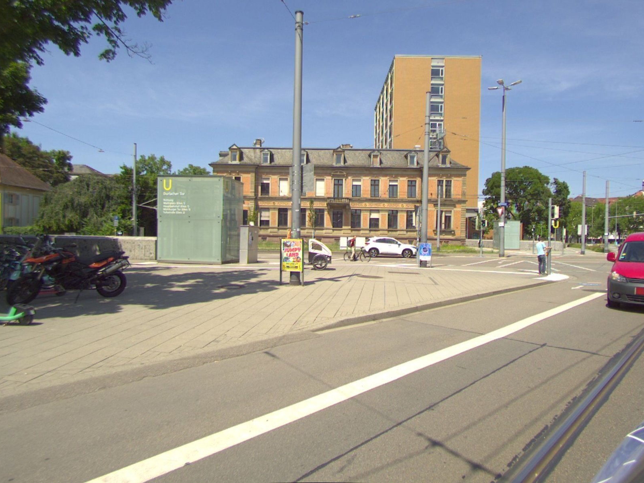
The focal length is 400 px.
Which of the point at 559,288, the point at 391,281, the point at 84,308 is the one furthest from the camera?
the point at 559,288

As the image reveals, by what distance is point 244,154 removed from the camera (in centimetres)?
5726

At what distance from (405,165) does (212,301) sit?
50.5 metres

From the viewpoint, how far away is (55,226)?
50.5m

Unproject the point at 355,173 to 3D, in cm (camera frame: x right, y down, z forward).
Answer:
(466, -922, 5619)

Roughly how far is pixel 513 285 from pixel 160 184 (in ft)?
52.5

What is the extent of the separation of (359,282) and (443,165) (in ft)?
154

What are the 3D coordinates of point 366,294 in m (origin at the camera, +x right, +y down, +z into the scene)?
(1.04, 1.21, 9.44)

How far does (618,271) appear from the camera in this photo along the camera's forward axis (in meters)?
9.38

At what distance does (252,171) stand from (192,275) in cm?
4390

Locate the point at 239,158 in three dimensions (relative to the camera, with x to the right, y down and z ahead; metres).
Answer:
(-11.63, -11.24, 56.30)

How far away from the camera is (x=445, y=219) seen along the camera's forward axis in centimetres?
5536

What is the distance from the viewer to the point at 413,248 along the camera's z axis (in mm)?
30996

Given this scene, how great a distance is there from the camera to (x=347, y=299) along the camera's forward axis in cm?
888

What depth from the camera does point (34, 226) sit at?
168ft

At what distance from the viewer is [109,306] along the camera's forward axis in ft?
25.2

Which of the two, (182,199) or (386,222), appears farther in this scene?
(386,222)

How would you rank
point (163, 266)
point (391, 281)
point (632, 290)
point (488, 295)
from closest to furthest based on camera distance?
point (632, 290) < point (488, 295) < point (391, 281) < point (163, 266)

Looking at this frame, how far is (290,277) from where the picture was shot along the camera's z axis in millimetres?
11190

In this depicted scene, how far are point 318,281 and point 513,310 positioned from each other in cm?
514

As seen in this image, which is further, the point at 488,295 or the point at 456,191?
the point at 456,191

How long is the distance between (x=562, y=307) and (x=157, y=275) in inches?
454

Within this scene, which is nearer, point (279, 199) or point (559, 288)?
point (559, 288)
